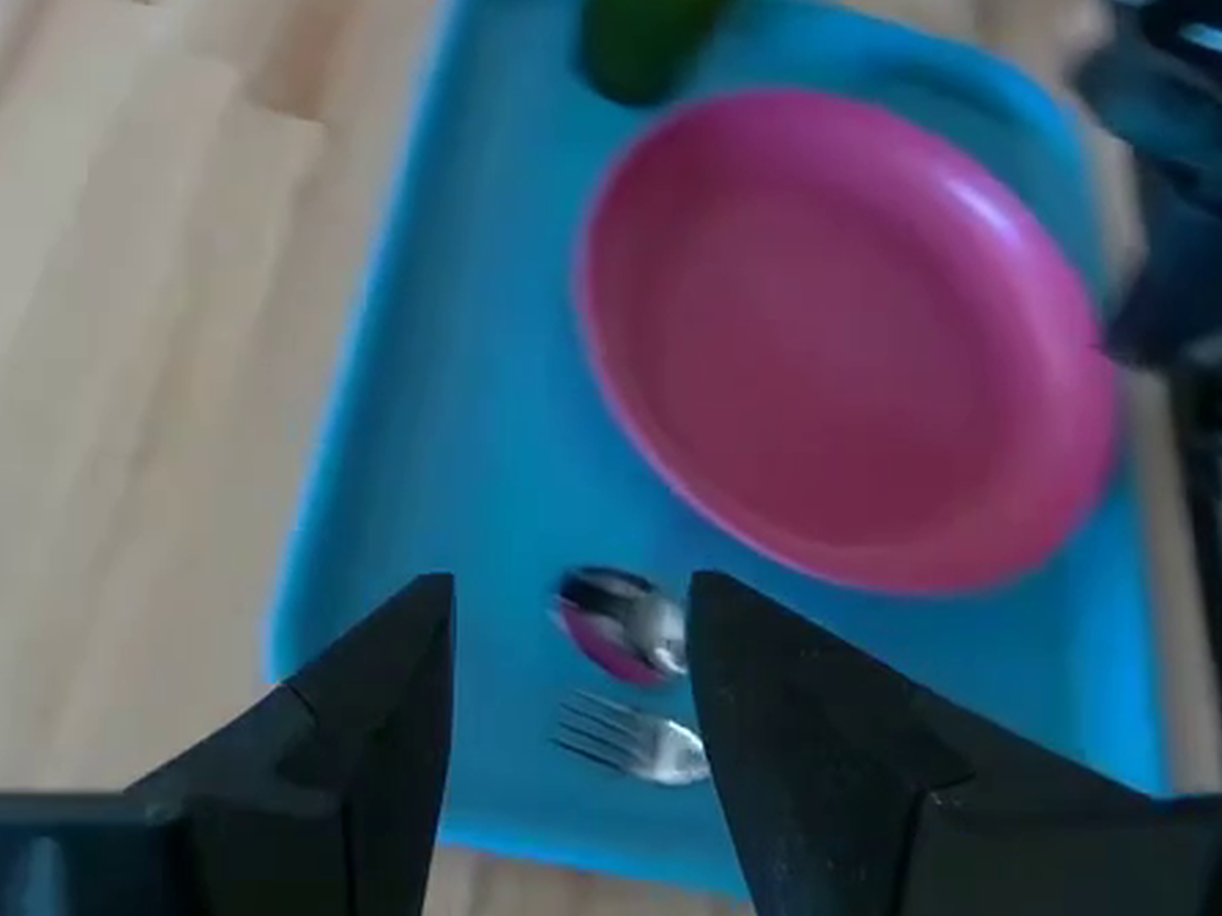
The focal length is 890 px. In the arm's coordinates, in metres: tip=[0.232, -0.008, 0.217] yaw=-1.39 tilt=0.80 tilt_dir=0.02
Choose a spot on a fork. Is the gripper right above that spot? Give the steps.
Fork: pixel (638, 742)
Going straight down, the gripper lands at: (425, 786)
Gap right in the image ≈ 0.079 m
Gap up in the image ≈ 0.017 m
Image right, in the arm's axes = (cos(yaw), sin(yaw)) = (cos(-1.39), sin(-1.39)) = (0.180, -0.984)
Image up, in the arm's axes = (-sin(yaw), cos(yaw)) = (0.984, 0.180)
Move = gap right × image right + gap up × image up = 0.079 × (0.180, -0.984) + 0.017 × (0.984, 0.180) = (0.031, -0.075) m
Target = tip + move = (0.232, -0.008) + (0.031, -0.075) = (0.263, -0.083) m
Length of the move = √(0.031² + (-0.075)²) = 0.081 m
Lined up (within 0.02 m)? 0.081 ≥ 0.02, so no
